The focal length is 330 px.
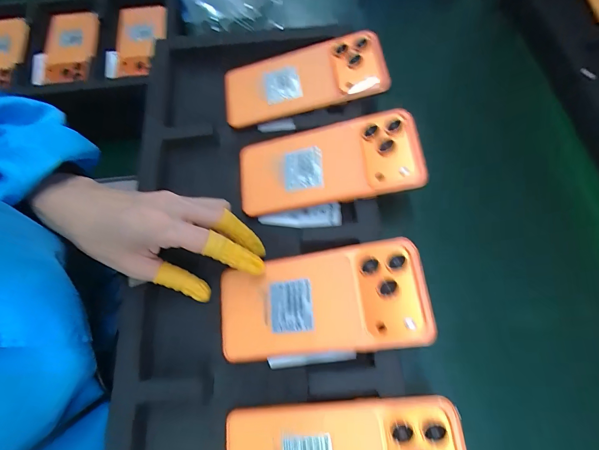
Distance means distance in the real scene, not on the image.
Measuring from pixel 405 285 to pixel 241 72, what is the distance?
27.7 cm

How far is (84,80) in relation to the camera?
483 mm

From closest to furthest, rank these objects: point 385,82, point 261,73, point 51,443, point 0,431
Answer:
point 0,431 < point 51,443 < point 385,82 < point 261,73

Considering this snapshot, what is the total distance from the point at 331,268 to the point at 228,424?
0.464 ft

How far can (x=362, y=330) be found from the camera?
244 millimetres

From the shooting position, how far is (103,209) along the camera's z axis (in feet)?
0.782

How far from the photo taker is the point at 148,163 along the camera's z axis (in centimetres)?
33.7

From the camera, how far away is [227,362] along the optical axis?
0.864 feet

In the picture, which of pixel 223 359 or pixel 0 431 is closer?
pixel 0 431

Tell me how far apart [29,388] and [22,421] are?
0.018 meters

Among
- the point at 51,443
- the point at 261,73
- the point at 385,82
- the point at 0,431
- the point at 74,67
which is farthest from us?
the point at 74,67

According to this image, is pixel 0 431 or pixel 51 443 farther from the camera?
pixel 51 443

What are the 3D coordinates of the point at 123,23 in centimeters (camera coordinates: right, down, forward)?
(-28.3, -32.2, 52.2)

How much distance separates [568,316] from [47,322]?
1.359 ft

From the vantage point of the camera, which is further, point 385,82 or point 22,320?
point 385,82

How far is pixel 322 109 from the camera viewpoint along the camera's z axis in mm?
326

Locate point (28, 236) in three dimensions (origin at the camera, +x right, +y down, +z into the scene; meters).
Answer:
(-0.177, 0.008, 0.212)

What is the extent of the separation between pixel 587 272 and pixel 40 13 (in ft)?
2.669

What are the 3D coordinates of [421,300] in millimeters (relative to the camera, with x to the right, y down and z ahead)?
(91, 56, 242)

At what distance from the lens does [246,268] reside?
0.258m

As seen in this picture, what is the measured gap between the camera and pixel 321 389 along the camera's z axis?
0.789 ft

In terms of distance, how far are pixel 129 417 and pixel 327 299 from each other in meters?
0.171

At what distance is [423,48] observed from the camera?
1.288 feet
